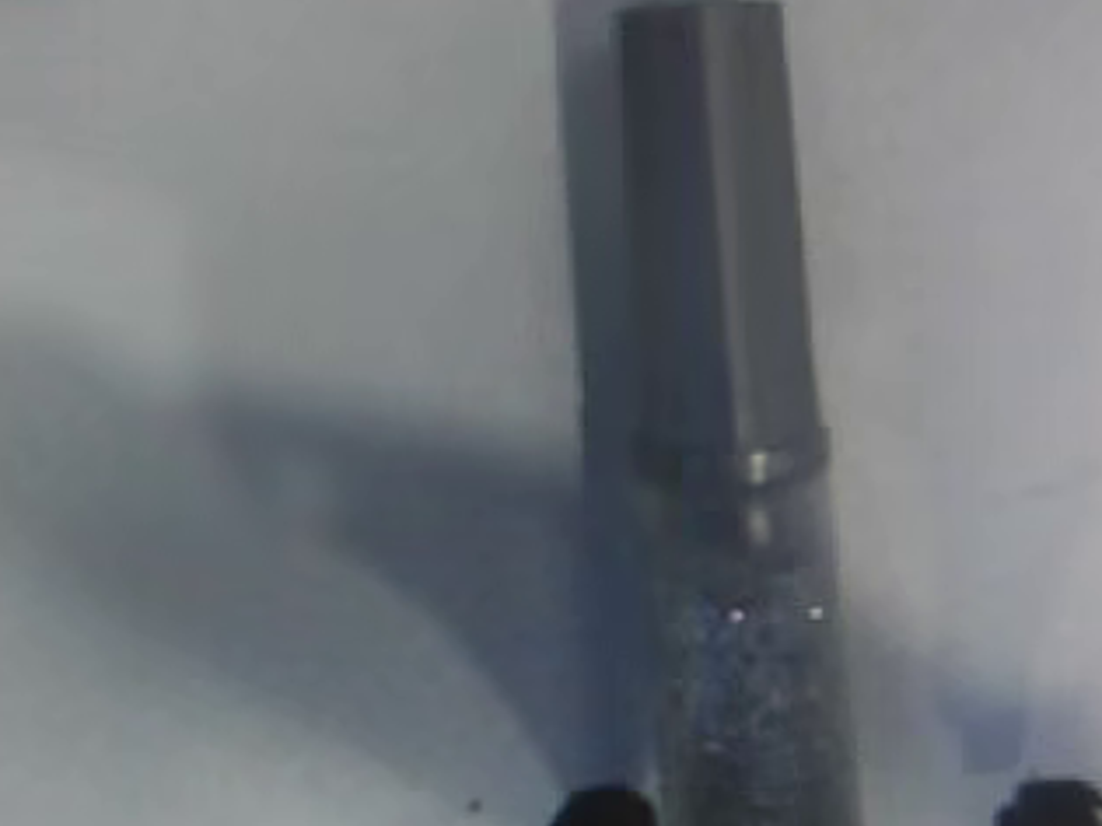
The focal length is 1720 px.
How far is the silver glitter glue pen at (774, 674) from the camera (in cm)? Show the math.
Actual span ~ 1.4 cm
Endpoints: (657, 686), (842, 668)
Apparent span = sqrt((842 - 657)**2 + (686 - 668)**2) = 186 px
Depth = focal length * actual span / apparent span = 1720 * 1.4 / 186 = 12.9 cm
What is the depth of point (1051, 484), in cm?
13.1
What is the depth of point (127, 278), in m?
0.121
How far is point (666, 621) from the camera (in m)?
0.123
